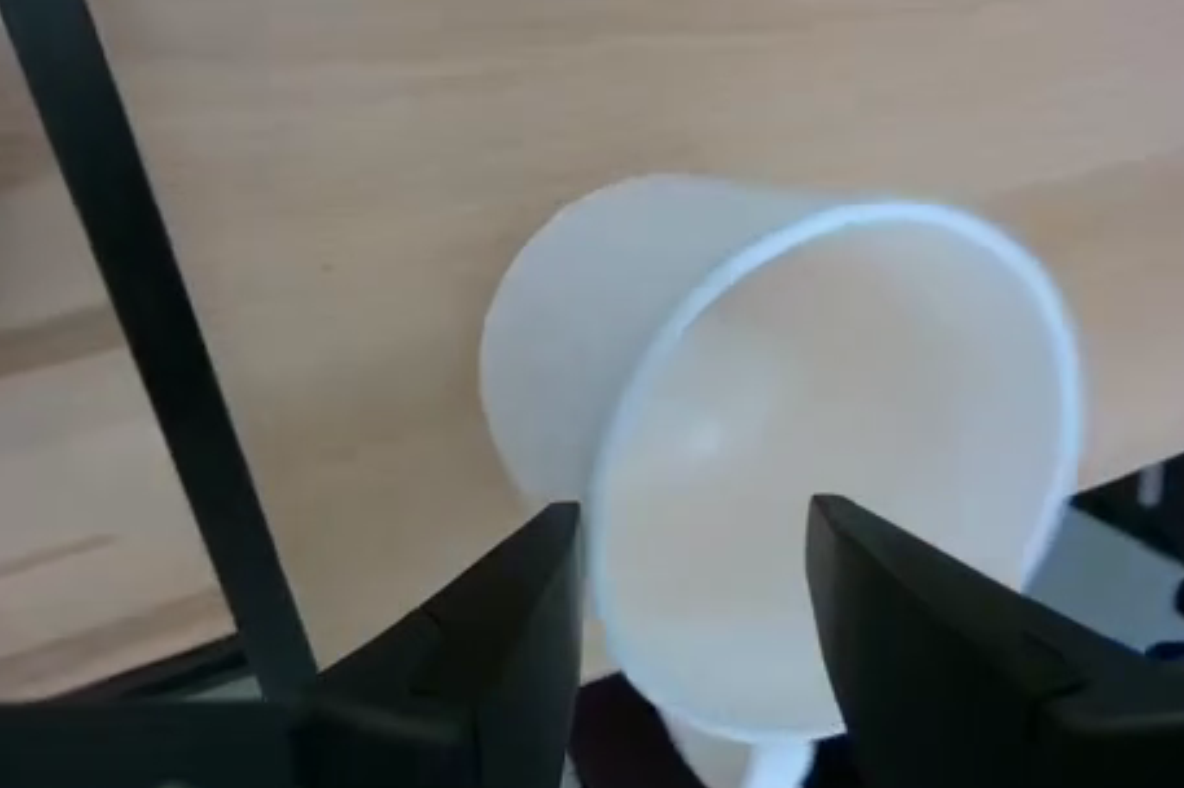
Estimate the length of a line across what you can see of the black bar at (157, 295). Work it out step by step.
Physical size: about 1.2 cm
Endpoints: (118, 310), (181, 286)
Size in pixels = sqrt((181 - 118)^2 + (310 - 286)^2) = 67 px
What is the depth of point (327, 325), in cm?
18.3
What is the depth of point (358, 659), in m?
0.065
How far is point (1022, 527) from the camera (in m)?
0.150
